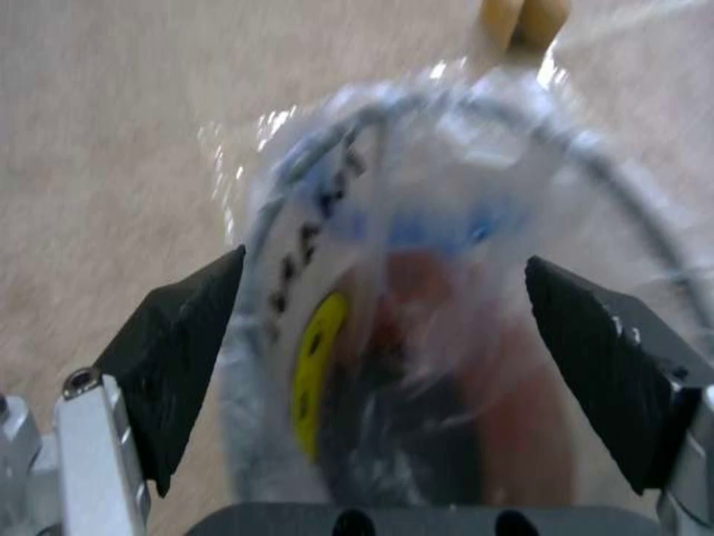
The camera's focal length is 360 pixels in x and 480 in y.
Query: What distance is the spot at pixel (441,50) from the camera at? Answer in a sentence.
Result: The depth of the spot at pixel (441,50) is 66.2cm.
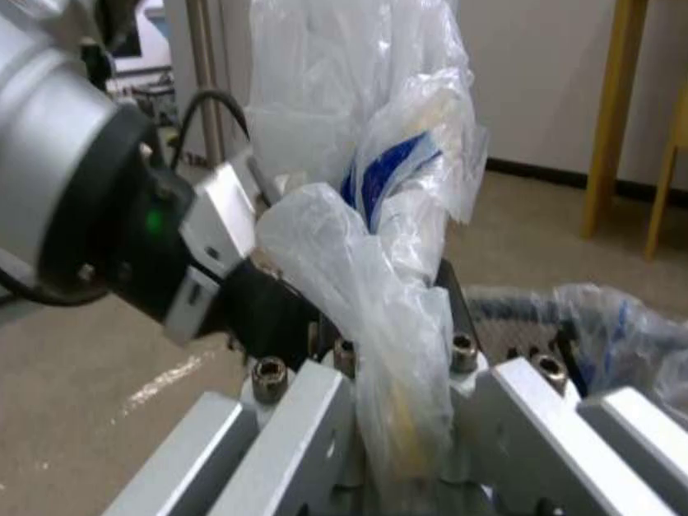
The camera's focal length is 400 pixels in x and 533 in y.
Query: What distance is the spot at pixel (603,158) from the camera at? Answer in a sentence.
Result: The depth of the spot at pixel (603,158) is 127.9cm.
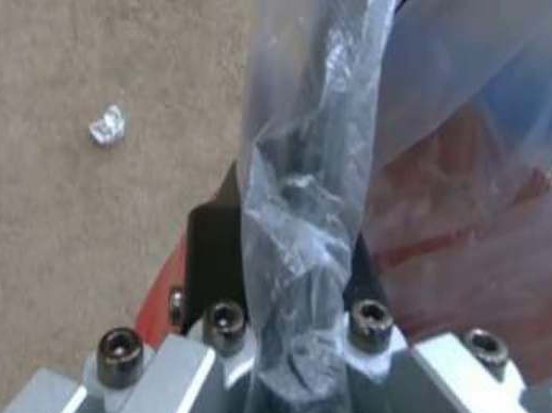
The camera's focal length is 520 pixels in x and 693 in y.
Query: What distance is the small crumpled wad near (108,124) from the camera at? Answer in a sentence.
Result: The depth of the small crumpled wad near (108,124) is 49.5cm.
